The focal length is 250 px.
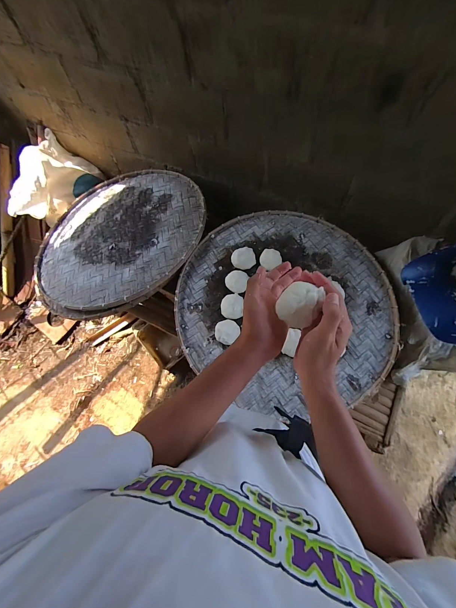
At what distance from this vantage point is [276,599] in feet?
0.511

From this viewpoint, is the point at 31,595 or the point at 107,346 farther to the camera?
the point at 107,346

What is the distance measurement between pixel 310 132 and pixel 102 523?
0.954 metres

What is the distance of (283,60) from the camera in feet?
2.004

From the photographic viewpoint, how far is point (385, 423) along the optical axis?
0.923 meters

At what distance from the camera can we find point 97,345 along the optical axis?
4.958 feet

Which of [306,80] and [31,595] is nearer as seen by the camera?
[31,595]

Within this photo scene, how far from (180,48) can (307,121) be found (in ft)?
1.353

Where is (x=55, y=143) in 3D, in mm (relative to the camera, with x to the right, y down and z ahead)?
(-872, -816, 1224)

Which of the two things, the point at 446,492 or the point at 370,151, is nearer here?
the point at 370,151

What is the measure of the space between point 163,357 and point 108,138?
113.3cm

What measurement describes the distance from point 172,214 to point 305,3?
0.671 meters

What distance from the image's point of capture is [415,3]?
45.1 cm

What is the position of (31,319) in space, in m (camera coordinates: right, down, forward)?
(-1.219, 0.088, 1.548)

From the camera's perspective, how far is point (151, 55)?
71.6cm

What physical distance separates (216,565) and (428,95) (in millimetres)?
911

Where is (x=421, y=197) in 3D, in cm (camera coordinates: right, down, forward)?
(64.6, -36.1, 81.5)

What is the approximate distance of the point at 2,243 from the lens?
1.422 metres

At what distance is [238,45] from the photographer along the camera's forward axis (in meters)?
0.608

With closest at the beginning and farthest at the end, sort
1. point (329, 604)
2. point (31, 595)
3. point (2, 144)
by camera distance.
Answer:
point (31, 595)
point (329, 604)
point (2, 144)

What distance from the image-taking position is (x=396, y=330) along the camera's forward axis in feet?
2.610

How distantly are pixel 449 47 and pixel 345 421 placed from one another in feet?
2.494

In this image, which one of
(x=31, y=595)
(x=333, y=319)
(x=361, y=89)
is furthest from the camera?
(x=361, y=89)
